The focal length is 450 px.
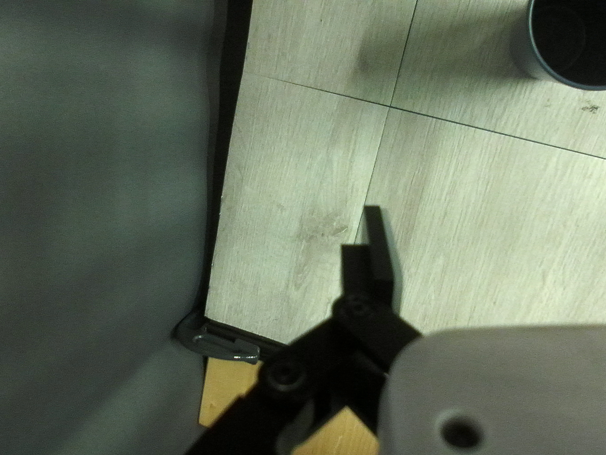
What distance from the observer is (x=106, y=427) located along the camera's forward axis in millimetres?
452

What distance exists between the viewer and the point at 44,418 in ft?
1.24

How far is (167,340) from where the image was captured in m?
0.52

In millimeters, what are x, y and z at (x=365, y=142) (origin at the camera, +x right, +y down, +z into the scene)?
(63, -85, 454)

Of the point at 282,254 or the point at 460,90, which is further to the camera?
the point at 282,254

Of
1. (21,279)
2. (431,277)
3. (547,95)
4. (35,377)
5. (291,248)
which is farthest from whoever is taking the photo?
(291,248)

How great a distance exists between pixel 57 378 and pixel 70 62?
247 millimetres

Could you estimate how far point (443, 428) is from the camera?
0.216 feet

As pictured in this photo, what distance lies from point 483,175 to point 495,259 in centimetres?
8.7

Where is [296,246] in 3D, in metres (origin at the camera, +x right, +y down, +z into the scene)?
(-0.006, 0.021, 0.504)

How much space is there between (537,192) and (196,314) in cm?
40.1

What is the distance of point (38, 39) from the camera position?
308 mm

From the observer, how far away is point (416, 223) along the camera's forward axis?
0.46m

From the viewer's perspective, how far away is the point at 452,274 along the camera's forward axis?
0.46 meters

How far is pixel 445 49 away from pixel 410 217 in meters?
0.16

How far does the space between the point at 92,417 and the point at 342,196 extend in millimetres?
316

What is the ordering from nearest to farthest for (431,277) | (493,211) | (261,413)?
(261,413) → (493,211) → (431,277)

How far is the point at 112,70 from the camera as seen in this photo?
1.210ft

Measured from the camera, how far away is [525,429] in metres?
0.06

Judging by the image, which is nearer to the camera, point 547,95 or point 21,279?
point 21,279

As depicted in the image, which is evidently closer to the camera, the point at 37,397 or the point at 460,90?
the point at 37,397

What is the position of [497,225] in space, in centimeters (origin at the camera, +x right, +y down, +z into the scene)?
(19.2, -0.2, 43.8)

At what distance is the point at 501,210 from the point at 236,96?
293 millimetres
